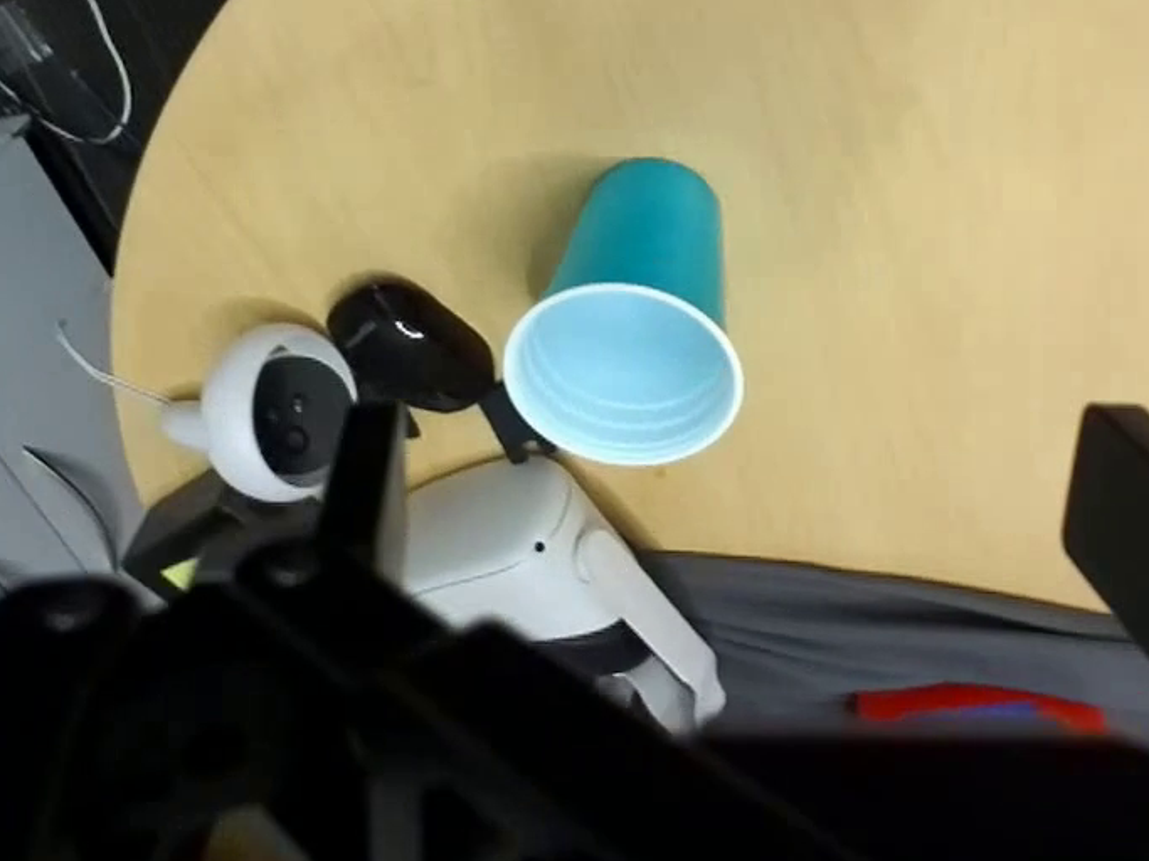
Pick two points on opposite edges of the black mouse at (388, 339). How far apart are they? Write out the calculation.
Real size ≈ 9.1 cm
Edges: (340, 300), (471, 406)
Apparent size = √((471 − 340)² + (406 − 300)²) = 169 px
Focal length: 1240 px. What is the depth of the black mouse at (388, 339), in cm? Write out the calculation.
Depth = focal length × real size ÷ apparent size = 1240 × 9.1 ÷ 169 = 66.8 cm
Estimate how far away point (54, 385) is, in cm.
149.7
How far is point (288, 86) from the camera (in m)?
0.576
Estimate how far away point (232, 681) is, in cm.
11.1
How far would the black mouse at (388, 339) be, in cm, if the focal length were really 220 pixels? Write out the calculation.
Depth = focal length × real size ÷ apparent size = 220 × 9.1 ÷ 169 = 11.8 cm
